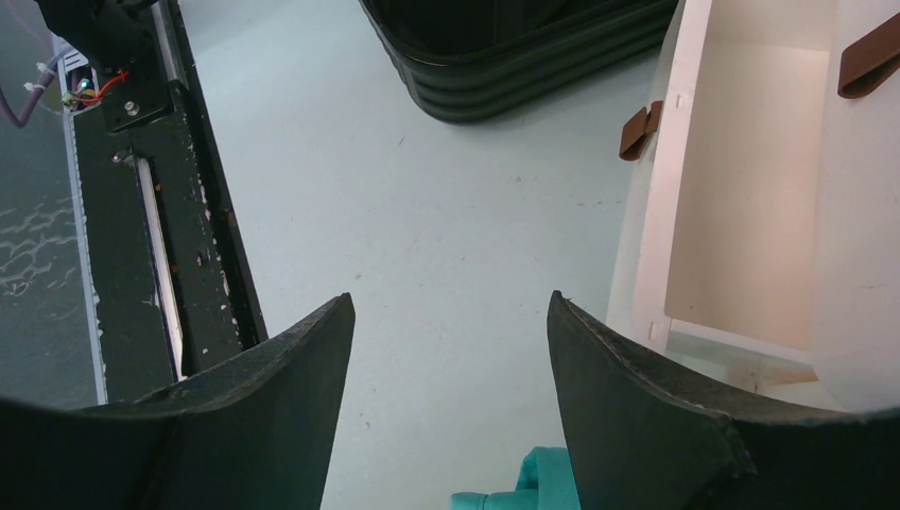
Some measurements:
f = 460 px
how much distance between gripper fingers and the white drawer box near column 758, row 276
A rough figure will do.
My estimate: 20 cm.
Tell me the sideways offset of the teal garment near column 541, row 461 relative to the end effector. A rough figure will do.
Around 4 cm right.
